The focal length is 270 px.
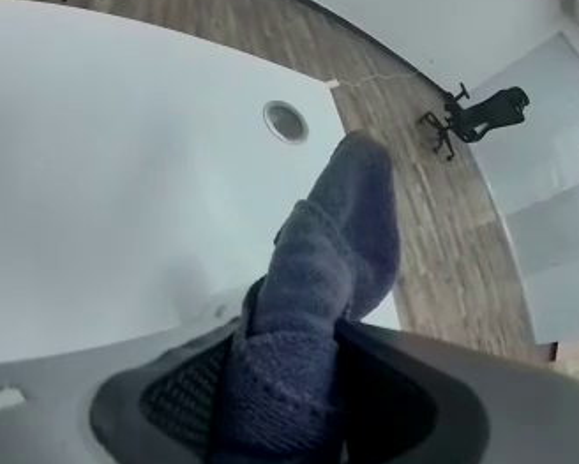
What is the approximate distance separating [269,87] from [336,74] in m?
1.984

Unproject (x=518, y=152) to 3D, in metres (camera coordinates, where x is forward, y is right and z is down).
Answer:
(3.090, 3.352, -1.053)

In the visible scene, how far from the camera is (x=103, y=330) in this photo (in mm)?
149

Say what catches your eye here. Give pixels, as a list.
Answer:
- cloth (308, 314)

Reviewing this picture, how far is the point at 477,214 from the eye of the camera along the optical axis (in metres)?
2.783

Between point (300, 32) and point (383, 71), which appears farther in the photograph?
point (383, 71)

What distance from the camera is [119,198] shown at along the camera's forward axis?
176 millimetres

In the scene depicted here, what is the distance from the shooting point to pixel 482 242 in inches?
103.08

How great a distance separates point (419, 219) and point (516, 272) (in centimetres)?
274.4

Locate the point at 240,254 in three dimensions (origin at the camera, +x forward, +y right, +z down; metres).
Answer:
(0.221, -0.040, 0.019)

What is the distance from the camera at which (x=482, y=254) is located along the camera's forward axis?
2505 millimetres

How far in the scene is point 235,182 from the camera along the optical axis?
0.237 m

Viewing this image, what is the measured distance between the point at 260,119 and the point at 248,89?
44 millimetres

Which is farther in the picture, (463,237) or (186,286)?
(463,237)

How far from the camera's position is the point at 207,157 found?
0.745 feet

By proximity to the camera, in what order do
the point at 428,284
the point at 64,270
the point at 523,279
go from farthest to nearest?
1. the point at 523,279
2. the point at 428,284
3. the point at 64,270

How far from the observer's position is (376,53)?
2.668m

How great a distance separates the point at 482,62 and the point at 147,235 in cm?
490.6
